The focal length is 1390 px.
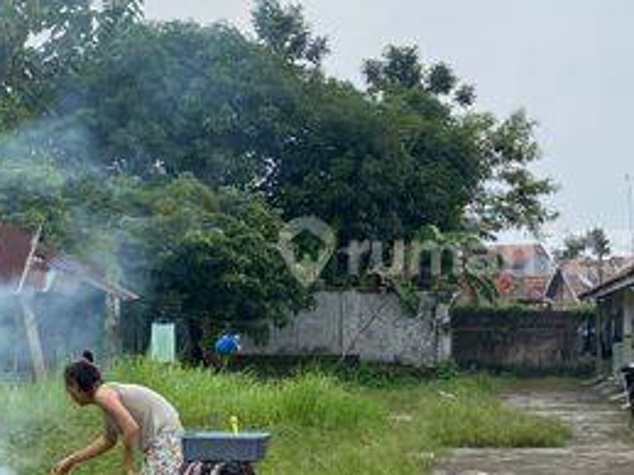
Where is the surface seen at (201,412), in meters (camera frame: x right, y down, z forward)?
(-1.13, 1.73, 13.87)

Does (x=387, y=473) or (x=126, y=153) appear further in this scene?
(x=126, y=153)

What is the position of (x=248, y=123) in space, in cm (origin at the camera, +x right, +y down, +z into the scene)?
(-137, -231, 2849)

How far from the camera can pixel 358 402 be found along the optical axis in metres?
16.3

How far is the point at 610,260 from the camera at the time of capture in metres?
55.4

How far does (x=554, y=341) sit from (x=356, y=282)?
653cm

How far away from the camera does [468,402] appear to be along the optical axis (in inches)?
810

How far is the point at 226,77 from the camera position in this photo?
90.8 ft

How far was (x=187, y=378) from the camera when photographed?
1556 centimetres

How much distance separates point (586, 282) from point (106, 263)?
3359cm

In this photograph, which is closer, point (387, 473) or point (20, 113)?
point (387, 473)

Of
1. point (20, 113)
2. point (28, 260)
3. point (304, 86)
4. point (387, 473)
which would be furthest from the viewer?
point (304, 86)

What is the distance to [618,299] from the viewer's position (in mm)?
31636

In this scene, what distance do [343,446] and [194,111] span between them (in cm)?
1503

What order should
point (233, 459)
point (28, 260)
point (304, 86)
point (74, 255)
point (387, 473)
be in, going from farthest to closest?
point (304, 86)
point (74, 255)
point (28, 260)
point (387, 473)
point (233, 459)

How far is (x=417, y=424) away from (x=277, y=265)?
28.1 ft

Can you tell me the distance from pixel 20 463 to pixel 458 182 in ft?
69.6

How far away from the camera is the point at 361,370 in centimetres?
2841

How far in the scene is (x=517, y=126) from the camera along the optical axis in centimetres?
3464

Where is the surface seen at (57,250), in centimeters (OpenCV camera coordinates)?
(-364, 19, 2006)

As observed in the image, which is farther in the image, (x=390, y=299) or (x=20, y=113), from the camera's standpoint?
(x=390, y=299)

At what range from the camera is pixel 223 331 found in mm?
25275

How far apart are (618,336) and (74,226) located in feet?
47.3
